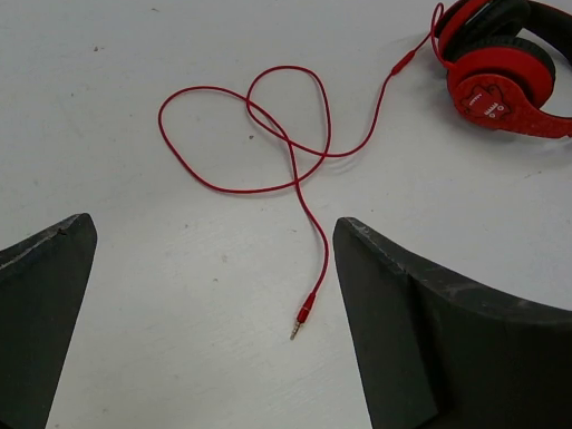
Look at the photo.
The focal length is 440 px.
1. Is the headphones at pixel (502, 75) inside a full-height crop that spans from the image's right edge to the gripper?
yes
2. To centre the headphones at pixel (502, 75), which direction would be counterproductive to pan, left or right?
left
